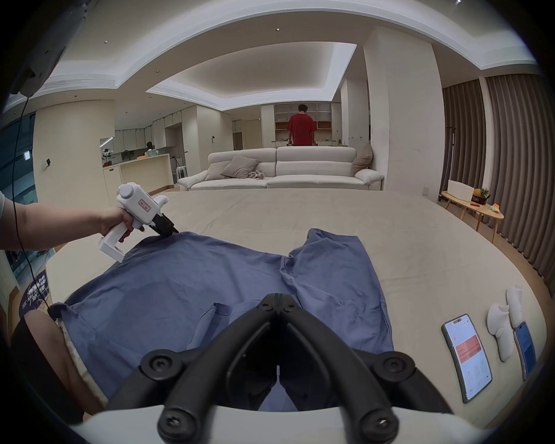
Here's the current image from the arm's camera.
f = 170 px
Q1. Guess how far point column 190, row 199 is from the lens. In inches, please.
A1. 36.4

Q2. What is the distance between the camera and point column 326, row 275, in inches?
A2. 11.7

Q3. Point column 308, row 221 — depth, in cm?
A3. 55.3

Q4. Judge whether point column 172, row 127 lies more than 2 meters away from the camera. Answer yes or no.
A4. yes

